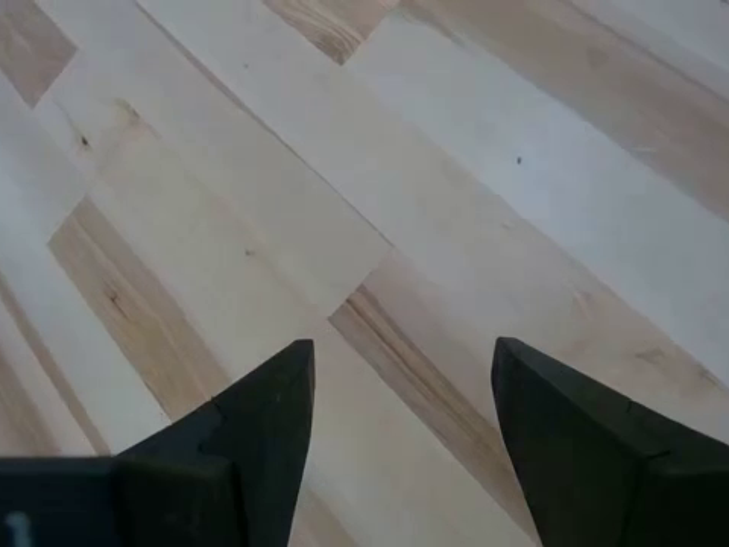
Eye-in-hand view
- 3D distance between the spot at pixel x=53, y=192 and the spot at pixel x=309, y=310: 177 mm
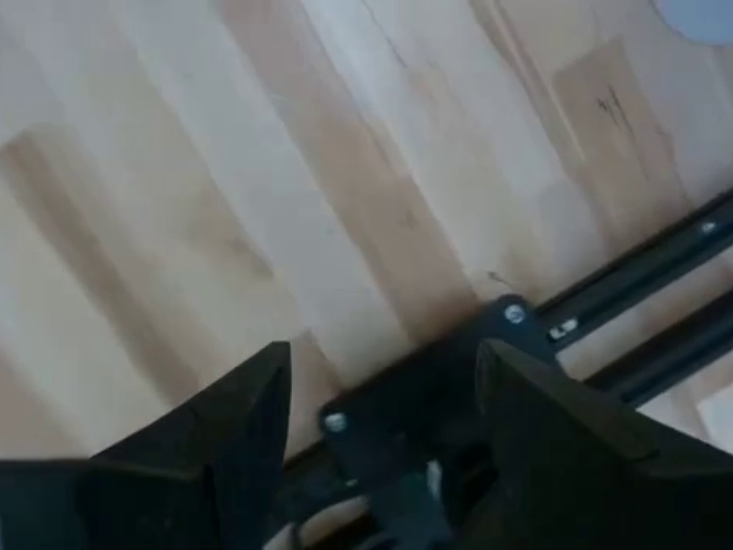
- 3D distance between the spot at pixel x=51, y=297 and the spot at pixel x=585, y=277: 292 mm
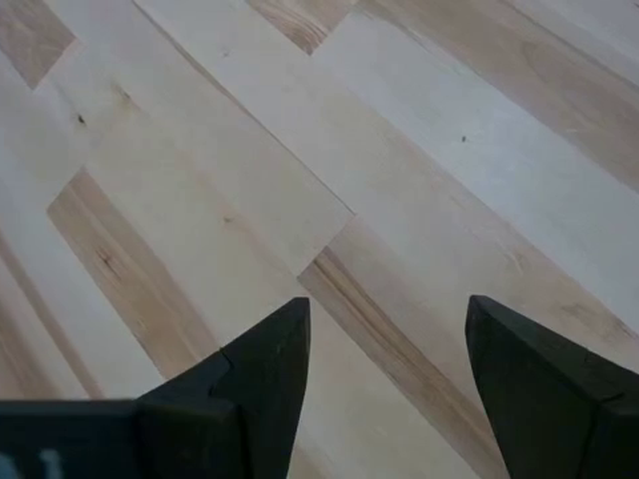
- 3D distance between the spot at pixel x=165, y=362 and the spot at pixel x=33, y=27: 252 mm
